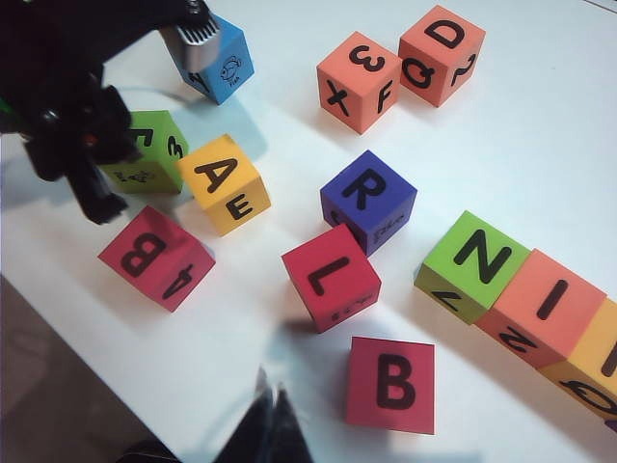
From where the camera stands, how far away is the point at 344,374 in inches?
12.40

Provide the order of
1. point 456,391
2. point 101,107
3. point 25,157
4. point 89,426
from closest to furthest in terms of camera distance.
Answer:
point 101,107 → point 456,391 → point 25,157 → point 89,426

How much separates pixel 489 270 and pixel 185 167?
0.757 feet

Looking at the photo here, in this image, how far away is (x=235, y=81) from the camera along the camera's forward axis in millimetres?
420

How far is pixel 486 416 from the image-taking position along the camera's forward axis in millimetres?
297

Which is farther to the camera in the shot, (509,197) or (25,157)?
(25,157)

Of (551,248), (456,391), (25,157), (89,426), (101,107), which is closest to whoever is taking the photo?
(101,107)

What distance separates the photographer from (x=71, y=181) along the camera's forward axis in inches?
8.29

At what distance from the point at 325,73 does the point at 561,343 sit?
0.262 meters

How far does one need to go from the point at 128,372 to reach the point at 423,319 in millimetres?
223

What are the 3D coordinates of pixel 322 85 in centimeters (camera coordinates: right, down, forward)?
(0.7, -12.6, 38.1)

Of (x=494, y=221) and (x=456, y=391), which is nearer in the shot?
(x=456, y=391)

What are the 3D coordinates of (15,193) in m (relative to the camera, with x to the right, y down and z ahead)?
(-0.270, -0.033, 0.399)

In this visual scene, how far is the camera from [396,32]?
441 millimetres

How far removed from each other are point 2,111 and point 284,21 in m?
0.324

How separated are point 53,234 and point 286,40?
0.286m

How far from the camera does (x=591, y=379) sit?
25.8cm

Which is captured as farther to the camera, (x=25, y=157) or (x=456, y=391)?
(x=25, y=157)

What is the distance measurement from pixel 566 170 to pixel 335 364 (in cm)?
24.8

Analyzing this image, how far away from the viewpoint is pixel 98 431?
1020 millimetres

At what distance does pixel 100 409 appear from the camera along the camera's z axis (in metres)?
1.041

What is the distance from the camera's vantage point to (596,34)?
420 millimetres

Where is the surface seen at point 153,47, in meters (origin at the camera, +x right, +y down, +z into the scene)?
(-0.167, -0.190, 0.458)
